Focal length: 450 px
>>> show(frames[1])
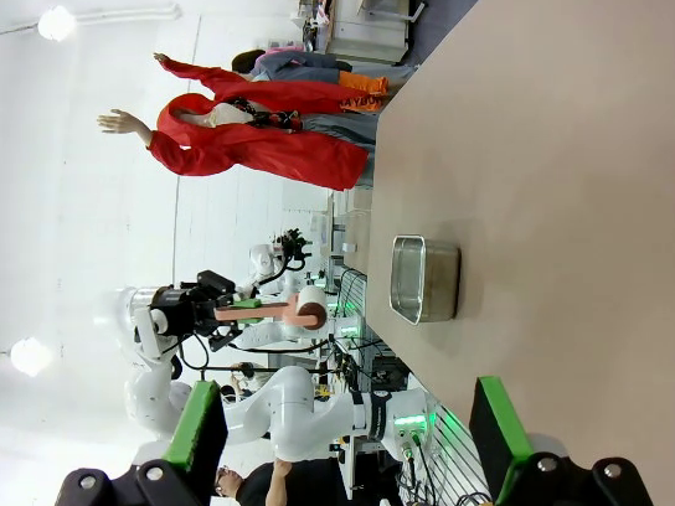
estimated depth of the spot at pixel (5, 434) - 3.88 m
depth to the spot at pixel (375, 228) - 1.22 m
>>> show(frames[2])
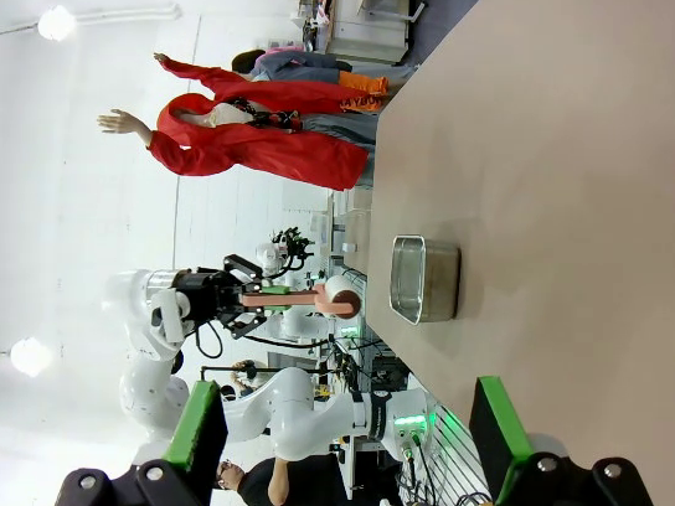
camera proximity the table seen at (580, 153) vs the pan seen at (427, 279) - the table
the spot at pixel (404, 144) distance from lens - 0.94 m
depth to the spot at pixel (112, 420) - 4.37 m
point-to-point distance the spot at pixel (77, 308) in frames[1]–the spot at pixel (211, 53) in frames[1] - 3.25 m
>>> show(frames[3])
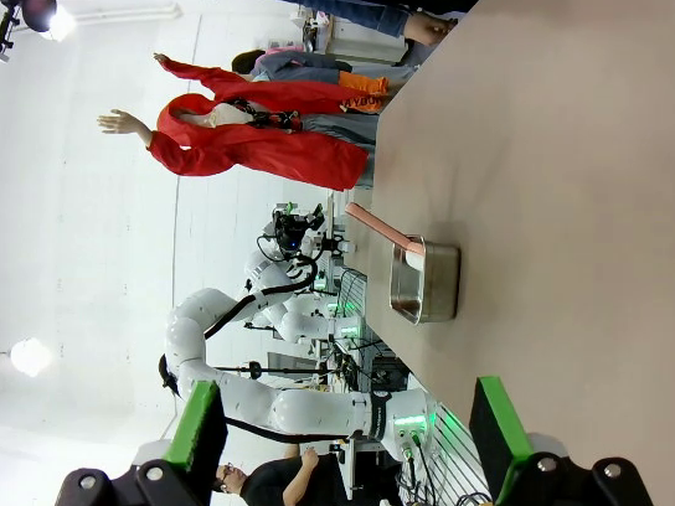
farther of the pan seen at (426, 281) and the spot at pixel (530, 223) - the pan seen at (426, 281)
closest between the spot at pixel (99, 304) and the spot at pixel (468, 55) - the spot at pixel (468, 55)
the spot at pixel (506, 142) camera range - 0.49 m
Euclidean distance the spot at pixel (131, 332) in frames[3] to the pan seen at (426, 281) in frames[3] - 4.62 m
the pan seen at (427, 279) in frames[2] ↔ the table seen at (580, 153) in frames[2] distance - 0.29 m
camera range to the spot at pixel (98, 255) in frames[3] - 4.38 m
